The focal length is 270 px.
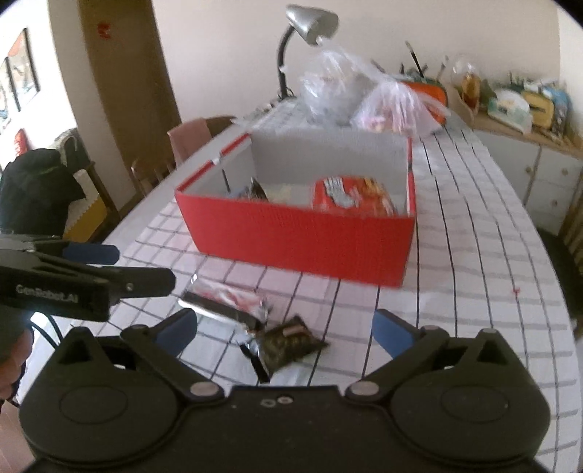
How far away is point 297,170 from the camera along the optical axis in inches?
17.57

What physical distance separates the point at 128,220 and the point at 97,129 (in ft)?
5.77

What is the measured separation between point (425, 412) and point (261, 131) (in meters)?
0.45

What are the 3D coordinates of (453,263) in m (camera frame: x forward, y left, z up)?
(0.290, -0.206, -0.019)

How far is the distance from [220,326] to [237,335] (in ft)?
0.08

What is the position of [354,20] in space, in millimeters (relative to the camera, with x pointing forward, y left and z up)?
(704, -248, 830)

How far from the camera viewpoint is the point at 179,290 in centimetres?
32.4

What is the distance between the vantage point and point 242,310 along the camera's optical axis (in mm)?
268

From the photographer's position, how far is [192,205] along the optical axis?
0.30 metres

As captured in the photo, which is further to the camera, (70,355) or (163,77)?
(163,77)

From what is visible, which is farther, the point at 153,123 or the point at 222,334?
the point at 153,123

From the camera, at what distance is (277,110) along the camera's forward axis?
818 millimetres

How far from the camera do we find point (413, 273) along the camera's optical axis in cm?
29.2

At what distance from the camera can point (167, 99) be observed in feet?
6.99

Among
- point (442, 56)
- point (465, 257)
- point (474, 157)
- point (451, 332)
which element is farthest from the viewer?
point (442, 56)

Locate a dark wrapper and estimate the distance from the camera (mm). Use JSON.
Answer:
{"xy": [287, 340], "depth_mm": 224}

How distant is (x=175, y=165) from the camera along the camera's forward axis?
873 mm

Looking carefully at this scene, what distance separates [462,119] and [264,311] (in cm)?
82.5
